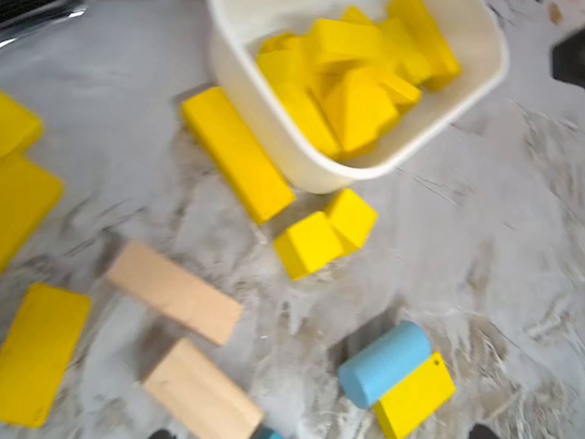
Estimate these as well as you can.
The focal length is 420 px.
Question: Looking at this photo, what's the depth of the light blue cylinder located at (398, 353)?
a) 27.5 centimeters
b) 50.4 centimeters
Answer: a)

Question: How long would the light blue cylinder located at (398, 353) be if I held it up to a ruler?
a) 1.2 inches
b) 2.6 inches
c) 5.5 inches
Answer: b)

